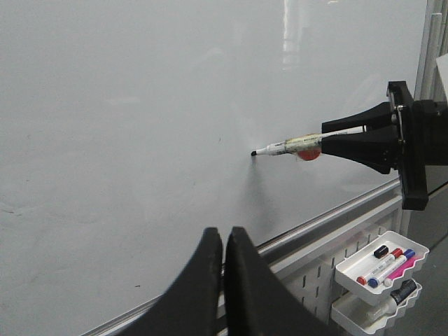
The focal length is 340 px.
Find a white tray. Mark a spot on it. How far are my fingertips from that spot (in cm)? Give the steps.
Where the fingertips would meet: pixel (223, 252), depth ≈ 11.6 cm
White tray: pixel (357, 265), depth ≈ 66.3 cm
Ahead = object depth - fingertip depth = 66.3 - 11.6 = 54.7 cm
Right of the fingertips ≈ 25.4 cm
Down from the fingertips ≈ 18.0 cm
Distance = √(ahead² + right² + down²) = √(54.7² + 25.4² + 18.0²) = 62.9 cm
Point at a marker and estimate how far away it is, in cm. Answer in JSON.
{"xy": [309, 143], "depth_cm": 38.6}
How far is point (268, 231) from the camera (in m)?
0.47
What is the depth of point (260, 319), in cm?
6.5
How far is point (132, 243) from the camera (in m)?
0.34
